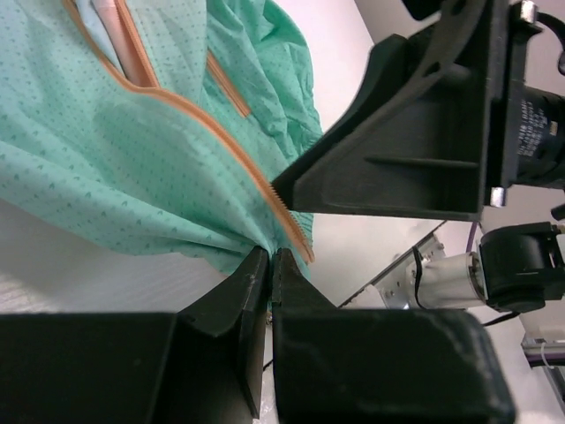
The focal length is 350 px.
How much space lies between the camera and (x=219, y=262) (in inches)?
5.95

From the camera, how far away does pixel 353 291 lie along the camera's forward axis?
1.216 ft

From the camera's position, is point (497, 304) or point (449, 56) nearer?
point (449, 56)

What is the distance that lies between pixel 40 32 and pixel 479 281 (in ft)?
1.501

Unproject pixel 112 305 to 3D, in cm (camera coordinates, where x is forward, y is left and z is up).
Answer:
(21.1, 10.6, -5.4)

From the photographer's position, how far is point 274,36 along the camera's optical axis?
372mm

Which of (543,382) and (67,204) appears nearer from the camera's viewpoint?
(67,204)

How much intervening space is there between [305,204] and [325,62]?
15.89 inches

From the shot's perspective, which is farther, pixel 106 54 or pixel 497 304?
pixel 497 304

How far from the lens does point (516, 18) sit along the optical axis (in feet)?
0.482

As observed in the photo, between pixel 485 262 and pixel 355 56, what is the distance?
371 mm

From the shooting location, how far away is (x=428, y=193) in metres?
0.150

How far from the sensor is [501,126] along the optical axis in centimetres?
15.0

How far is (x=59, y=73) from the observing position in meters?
0.218

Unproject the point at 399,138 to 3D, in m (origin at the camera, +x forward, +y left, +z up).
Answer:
(0.146, -0.049, 0.033)

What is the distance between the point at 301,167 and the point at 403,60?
0.088 m

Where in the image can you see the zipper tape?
(233, 143)

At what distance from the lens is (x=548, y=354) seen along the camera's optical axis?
1.978 feet
